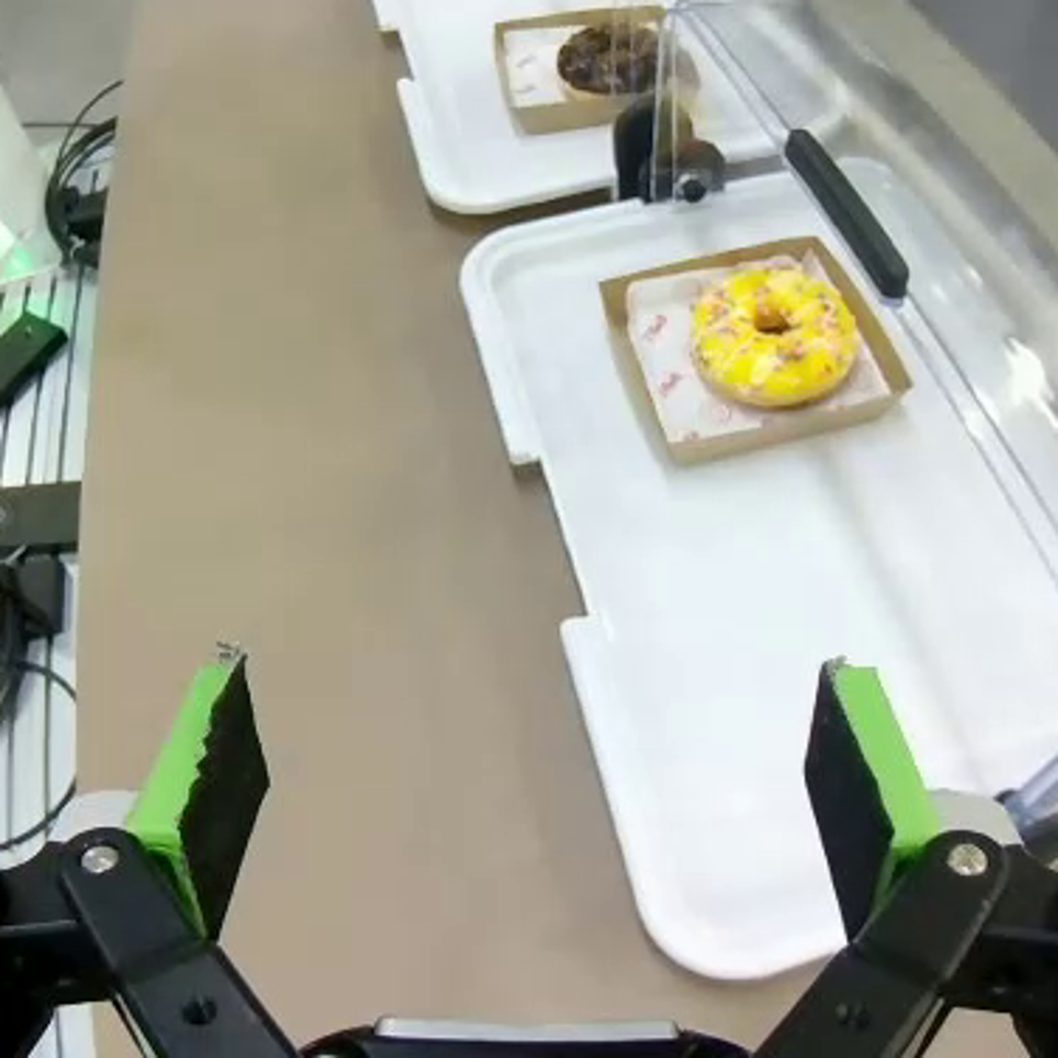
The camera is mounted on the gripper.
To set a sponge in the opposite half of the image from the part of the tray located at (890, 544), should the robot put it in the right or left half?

left

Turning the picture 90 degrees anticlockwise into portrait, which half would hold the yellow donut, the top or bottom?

top

